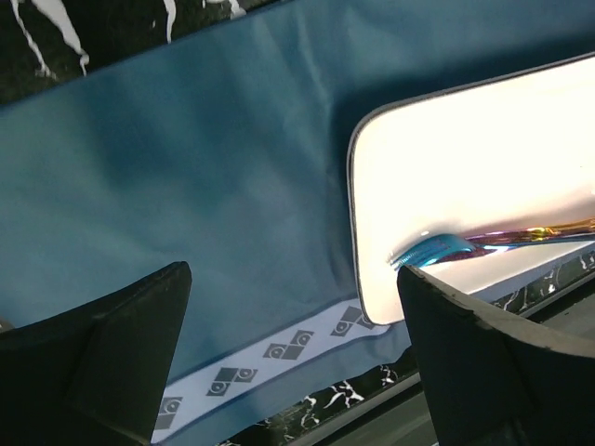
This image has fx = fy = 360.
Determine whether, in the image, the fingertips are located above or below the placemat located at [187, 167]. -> below
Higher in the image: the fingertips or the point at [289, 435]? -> the fingertips
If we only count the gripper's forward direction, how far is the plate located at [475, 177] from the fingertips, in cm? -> approximately 10.3 cm
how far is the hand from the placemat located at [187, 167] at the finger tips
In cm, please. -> approximately 8.6 cm
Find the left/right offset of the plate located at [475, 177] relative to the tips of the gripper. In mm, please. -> right 121 mm
